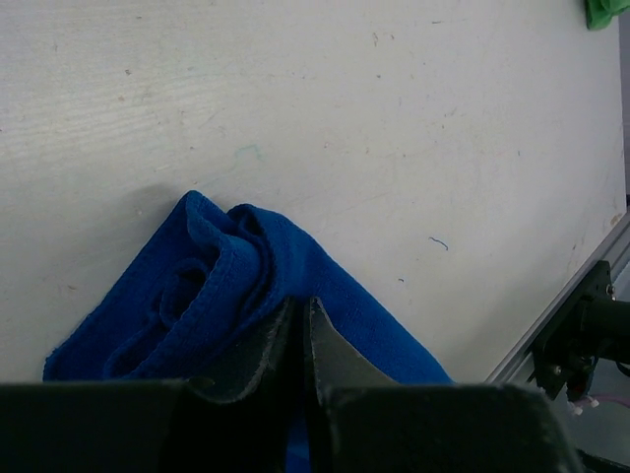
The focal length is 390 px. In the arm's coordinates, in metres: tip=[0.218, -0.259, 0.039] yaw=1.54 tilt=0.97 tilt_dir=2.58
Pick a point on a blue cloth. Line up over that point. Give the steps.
Blue cloth: pixel (215, 270)
Spot straight below the gripper: (257, 289)
Offset right in the picture: about -0.037 m
Offset up in the picture: about 0.016 m
Picture right, in the arm's axes = (cos(yaw), sin(yaw)) = (cos(1.54), sin(1.54)) = (0.031, 1.000)
Picture up, in the arm's axes = (-sin(yaw), cos(yaw)) = (-1.000, 0.031)
Move = offset right * picture right + offset up * picture up = -0.037 * (0.031, 1.000) + 0.016 * (-1.000, 0.031) = (-0.017, -0.037) m
Goal = tip + move = (0.218, -0.259) + (-0.017, -0.037) = (0.201, -0.296) m
Length of the move = sqrt((-0.017)^2 + (-0.037)^2) = 0.041 m
Lined up to begin with (within 0.02 m)? 0.041 >= 0.02, so no
